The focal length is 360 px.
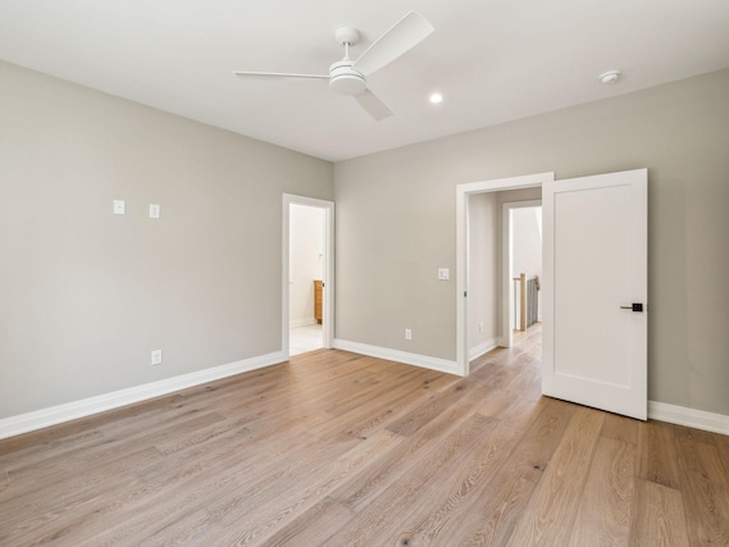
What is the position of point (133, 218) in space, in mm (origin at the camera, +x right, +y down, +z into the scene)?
(-2038, -489, 3260)

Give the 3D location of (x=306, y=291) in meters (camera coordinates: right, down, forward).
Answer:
(-1.16, 0.37, 7.38)

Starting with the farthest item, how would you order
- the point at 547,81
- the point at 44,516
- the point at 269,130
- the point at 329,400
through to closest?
the point at 269,130
the point at 329,400
the point at 547,81
the point at 44,516

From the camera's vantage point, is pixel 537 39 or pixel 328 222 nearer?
pixel 537 39

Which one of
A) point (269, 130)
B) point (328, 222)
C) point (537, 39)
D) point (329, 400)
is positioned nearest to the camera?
point (537, 39)

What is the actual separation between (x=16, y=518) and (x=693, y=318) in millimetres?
4396

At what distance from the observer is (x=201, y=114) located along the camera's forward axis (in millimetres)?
3515

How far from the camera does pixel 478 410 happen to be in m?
3.03

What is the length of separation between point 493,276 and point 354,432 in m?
3.40

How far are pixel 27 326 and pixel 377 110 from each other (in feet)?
9.86

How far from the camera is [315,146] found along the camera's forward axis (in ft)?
14.5

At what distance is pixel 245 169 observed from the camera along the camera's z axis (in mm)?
4079

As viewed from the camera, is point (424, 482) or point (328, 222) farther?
point (328, 222)

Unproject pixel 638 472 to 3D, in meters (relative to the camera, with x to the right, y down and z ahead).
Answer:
(1.66, 1.20, 2.10)

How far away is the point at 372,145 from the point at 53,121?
2944mm

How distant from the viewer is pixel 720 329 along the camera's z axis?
2537 millimetres

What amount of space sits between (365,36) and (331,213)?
300cm

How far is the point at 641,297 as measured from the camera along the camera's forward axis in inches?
107

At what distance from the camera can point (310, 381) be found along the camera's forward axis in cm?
381

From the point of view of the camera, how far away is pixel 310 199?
4.79m

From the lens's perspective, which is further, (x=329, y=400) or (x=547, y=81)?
(x=329, y=400)

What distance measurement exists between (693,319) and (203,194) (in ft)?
14.6

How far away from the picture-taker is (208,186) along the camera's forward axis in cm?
377
